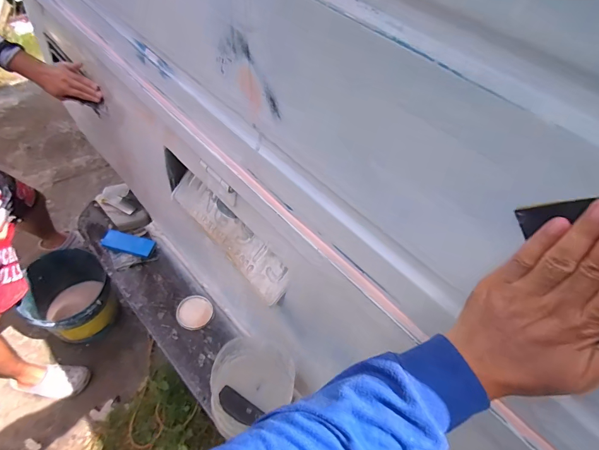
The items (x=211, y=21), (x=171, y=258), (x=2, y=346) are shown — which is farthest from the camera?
(x=2, y=346)

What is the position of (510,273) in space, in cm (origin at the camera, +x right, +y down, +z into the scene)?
(16.5, 3.8, 28.3)

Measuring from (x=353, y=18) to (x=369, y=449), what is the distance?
1.146 ft

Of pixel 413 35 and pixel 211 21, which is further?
pixel 211 21

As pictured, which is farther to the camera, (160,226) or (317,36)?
(160,226)

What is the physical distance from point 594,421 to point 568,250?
0.597 feet

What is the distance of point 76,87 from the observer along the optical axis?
928mm

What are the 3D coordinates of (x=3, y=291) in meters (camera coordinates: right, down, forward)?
(-0.895, 0.199, 1.064)

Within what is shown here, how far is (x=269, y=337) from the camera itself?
2.608 feet

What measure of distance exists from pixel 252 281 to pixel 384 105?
0.510 meters

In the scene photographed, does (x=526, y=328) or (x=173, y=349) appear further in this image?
(x=173, y=349)

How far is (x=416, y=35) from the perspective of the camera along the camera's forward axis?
0.277 m

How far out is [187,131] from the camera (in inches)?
24.66

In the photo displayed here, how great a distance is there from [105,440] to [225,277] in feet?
2.951

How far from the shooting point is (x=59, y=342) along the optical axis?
1.538 meters

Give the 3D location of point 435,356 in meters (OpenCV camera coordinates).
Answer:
(0.116, 0.112, 0.307)

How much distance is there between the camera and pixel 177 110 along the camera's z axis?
62.6cm

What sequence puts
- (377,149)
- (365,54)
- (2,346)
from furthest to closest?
(2,346) → (377,149) → (365,54)

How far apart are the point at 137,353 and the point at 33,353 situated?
413 millimetres

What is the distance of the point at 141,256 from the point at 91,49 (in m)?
0.544

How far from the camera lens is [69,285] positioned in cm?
156.2

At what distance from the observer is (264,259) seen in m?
0.739

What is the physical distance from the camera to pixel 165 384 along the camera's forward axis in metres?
1.404
